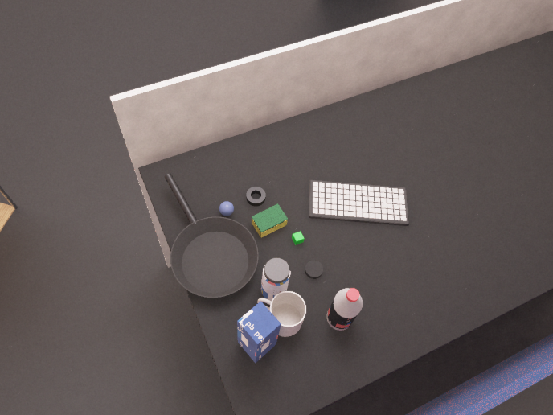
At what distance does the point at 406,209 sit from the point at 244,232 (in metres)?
0.498

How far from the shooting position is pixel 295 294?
1236 mm

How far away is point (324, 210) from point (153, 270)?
1140mm

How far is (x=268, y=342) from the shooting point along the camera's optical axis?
1143mm

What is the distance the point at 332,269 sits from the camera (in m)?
1.374

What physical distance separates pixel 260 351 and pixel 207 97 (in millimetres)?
744

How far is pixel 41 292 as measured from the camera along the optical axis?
2.200 meters

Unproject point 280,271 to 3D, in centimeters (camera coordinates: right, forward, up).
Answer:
(0.9, 120.3, -15.8)

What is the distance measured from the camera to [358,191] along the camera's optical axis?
148.7cm

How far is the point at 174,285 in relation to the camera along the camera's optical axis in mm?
2256

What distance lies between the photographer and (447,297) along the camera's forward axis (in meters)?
1.356

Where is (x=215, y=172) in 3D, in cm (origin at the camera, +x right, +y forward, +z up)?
(-19.0, 150.9, 10.9)

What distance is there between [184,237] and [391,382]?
4.114 feet

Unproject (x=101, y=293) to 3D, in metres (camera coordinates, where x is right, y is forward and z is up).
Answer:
(-0.799, 2.214, -0.394)

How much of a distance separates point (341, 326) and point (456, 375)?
3.812 ft

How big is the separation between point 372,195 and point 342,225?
137 mm

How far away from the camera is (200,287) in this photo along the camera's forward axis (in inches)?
51.96

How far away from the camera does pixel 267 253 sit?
1.385m
